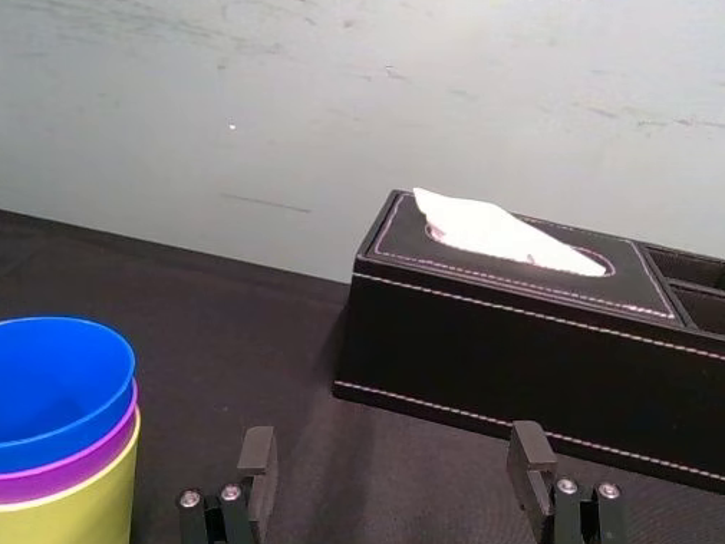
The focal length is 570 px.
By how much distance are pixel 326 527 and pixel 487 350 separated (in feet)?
0.41

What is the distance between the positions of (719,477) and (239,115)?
0.61m

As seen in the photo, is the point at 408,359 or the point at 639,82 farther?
the point at 639,82

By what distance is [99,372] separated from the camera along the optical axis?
19.6 centimetres

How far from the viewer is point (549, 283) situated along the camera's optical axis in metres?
0.31

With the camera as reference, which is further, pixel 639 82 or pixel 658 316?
pixel 639 82

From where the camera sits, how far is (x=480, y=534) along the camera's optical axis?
0.870 feet

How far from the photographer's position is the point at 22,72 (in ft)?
2.43

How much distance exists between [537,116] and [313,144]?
0.26 metres

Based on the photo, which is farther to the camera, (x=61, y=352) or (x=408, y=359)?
(x=408, y=359)

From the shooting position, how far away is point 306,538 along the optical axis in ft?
0.82

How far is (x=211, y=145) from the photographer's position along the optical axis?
0.73m

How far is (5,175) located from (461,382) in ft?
2.56

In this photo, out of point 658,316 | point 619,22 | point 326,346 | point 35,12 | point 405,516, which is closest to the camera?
point 405,516

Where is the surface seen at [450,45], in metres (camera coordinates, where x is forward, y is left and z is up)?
(0.626, -0.094, 0.244)

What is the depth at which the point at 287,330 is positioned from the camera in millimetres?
400

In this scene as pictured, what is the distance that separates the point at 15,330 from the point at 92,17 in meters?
0.64

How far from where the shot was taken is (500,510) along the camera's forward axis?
11.07 inches

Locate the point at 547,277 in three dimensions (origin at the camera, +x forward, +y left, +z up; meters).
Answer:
(0.313, -0.102, -0.003)

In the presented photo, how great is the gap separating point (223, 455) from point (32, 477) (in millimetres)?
146

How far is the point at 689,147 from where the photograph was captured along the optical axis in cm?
61.9

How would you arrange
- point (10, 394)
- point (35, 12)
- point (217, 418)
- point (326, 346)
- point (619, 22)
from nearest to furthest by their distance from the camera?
1. point (10, 394)
2. point (217, 418)
3. point (326, 346)
4. point (619, 22)
5. point (35, 12)

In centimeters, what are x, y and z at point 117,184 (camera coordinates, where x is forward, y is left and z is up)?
(78.0, 33.7, 12.0)
